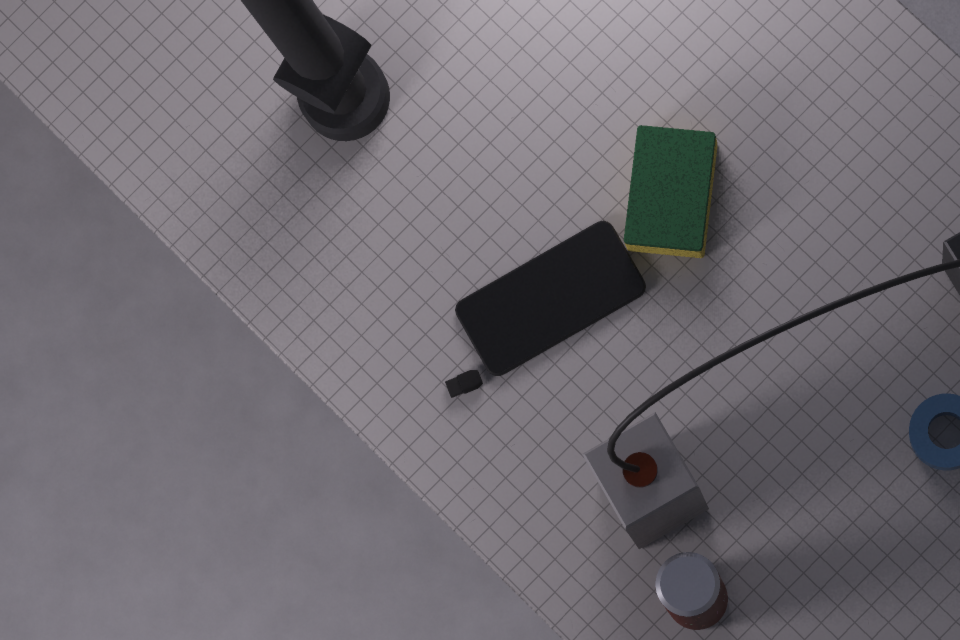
What's the z-distance of the plug at [464, 383] from the camera? Report lengths in feet. Return JSON. Answer: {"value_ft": 9.6}
What depth does the camera see the spot at [533, 570] at? Report lengths in feet. Return JSON. Answer: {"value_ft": 9.5}
distance the can at [691, 590] and the phone at [550, 298]
Report lengths in feet. Return JSON. Answer: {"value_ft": 1.1}
